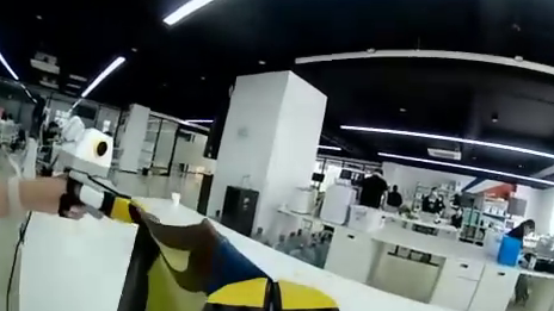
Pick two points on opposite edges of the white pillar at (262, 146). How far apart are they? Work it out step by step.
Real size ≈ 133.2 cm
Edges: (223, 138), (316, 159)
Size in pixels = sqrt((316 - 223)^2 + (159 - 138)^2) = 95 px
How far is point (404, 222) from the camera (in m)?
4.200
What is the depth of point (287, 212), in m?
2.678
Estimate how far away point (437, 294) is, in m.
1.609
